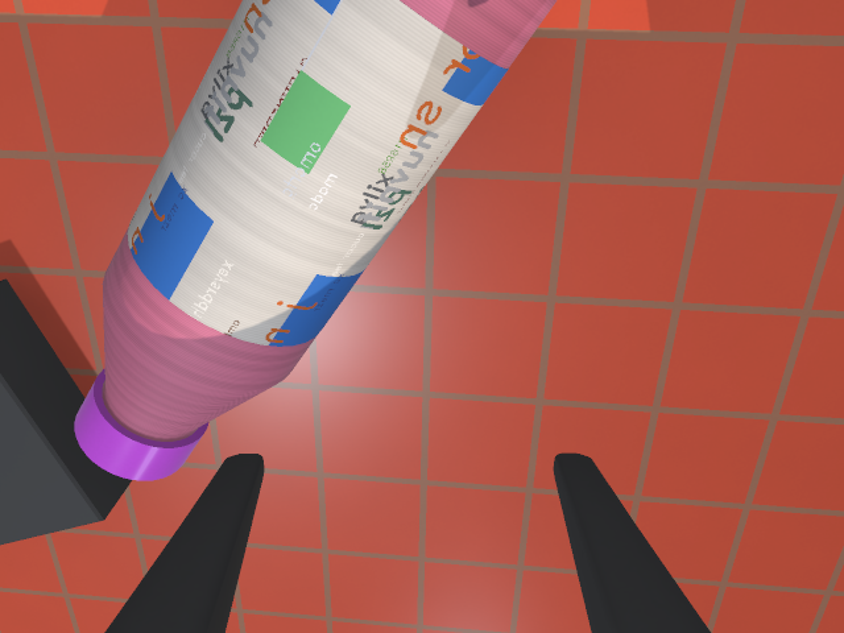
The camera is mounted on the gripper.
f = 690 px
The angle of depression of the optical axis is 63°.
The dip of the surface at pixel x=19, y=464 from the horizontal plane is 0°.
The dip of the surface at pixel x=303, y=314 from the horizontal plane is 49°.
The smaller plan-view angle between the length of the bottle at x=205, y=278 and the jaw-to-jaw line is 56°.
